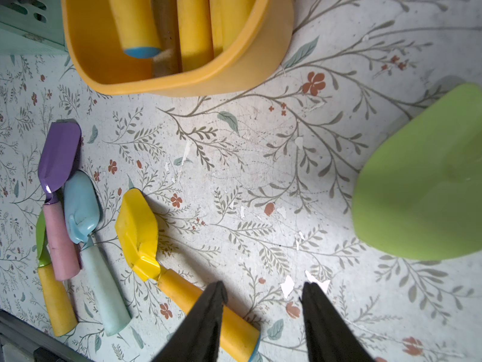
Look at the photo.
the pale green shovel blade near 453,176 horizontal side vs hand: right
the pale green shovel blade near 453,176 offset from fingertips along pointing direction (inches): 1.6
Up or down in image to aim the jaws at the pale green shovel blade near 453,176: up
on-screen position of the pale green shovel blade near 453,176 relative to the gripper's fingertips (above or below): above
